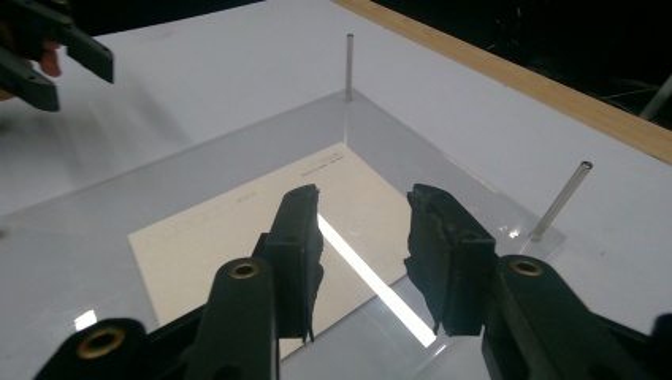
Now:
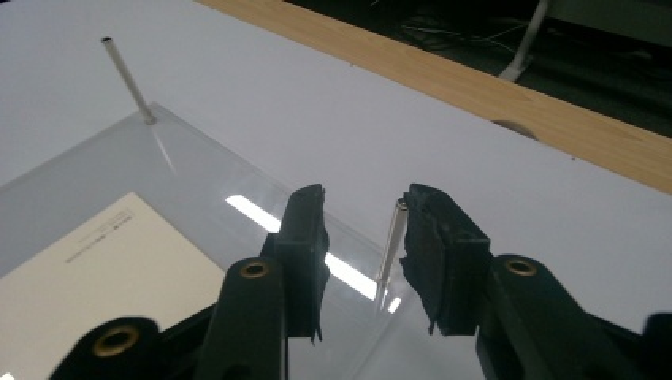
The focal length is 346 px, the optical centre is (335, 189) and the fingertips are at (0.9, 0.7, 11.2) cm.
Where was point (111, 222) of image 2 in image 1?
[329, 158]
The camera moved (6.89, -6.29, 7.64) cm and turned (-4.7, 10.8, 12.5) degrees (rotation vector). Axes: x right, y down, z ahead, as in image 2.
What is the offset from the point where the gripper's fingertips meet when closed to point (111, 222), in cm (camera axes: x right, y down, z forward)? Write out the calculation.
Match in image 1: (329, 158)
Lens distortion: small
Without the rotation = (329, 158) rotated by (4.7, -10.8, -12.5) degrees = (253, 138)
Shift in x = 253 - 111 = 142 px
Pixels from centre = 253 - 335 = -82 px
Depth = (focal length * move right - pixels from centre * move ahead) / shift = (346 * 6.89 - (-82) * 7.64) / 142 = (2383.94 - (-626.48)) / 142 = 3010.42 / 142 = 21.2 cm
Right of the camera = (x - centre x) * depth / focal length = (111 - 335) * 21.2 / 346 = -13.7 cm
Down from the camera = (y - centre y) * depth / focal length = (222 - 189) * 21.2 / 346 = 2.0 cm
From the fingertips = (right, down, depth) - fingertips = (-13.7, 2.0, 21.2) - (0.9, 0.7, 11.2) = (-14.6, 1.3, 10.0) cm
Would closing now pinch that exact spot? no
